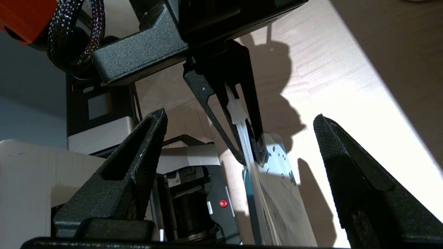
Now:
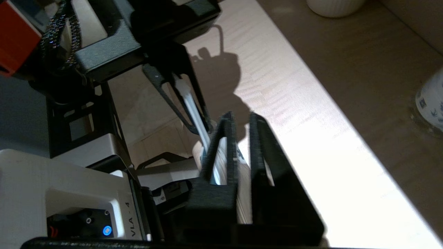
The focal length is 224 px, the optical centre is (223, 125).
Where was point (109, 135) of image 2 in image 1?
[127, 118]
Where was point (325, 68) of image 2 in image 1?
[396, 69]
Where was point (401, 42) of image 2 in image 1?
out of view
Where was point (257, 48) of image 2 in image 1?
[307, 35]
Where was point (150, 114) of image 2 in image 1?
[171, 93]
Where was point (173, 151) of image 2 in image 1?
[191, 134]
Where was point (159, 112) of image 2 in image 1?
[179, 91]
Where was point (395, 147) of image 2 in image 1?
out of view
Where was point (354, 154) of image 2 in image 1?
[429, 188]
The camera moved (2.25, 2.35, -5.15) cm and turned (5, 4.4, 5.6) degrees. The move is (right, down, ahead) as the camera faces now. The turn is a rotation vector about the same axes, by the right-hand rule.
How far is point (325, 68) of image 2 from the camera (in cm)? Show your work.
In image 1: (396, 69)
Lens distortion: small
Without the rotation = (396, 69) rotated by (-5, -4.4, -5.6) degrees = (362, 77)
Parallax in x = 362 - 325 = 37 px
Pixels from centre = 362 - 223 = 139 px
Depth = (focal length * move right - pixels from centre * move ahead) / parallax = (224 * 2.25 - 139 * (-5.15)) / 37 = (504 - (-715.85)) / 37 = 1219.85 / 37 = 33.0 cm
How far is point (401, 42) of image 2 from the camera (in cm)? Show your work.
In image 1: out of view, so can't triangulate
Depth by eye: about 31.3 cm
